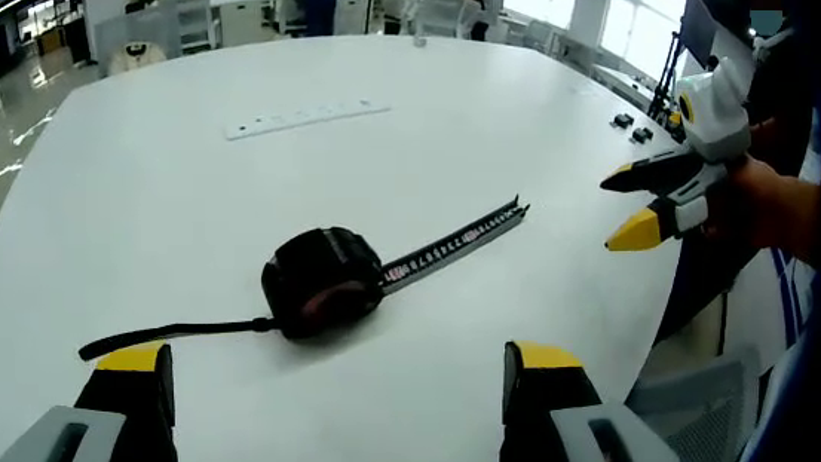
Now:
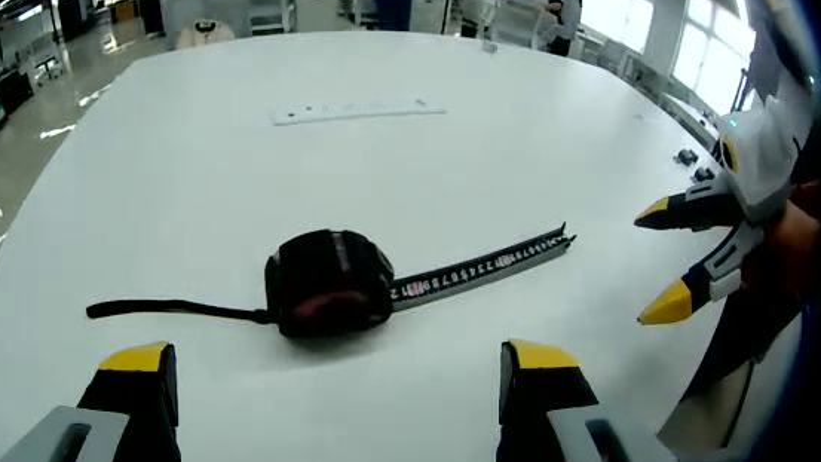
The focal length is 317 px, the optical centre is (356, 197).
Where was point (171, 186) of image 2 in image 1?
[137, 213]
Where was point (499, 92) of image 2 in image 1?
[435, 85]
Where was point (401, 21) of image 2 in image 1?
[328, 25]
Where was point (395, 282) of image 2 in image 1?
[381, 270]
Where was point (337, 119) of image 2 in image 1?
[287, 127]
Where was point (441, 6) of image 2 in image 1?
[364, 6]
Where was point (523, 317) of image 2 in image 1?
[496, 286]
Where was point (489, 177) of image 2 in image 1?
[440, 164]
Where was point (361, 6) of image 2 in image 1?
[285, 14]
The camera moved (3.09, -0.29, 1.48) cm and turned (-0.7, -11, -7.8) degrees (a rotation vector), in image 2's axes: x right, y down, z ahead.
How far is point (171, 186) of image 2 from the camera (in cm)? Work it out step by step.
Same point in image 1: (137, 213)
Lens distortion: too large to triangulate
Depth ≈ 34.4 cm
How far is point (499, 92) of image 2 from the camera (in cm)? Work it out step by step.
Same point in image 1: (435, 85)
Lens distortion: too large to triangulate
Depth ≈ 64.6 cm
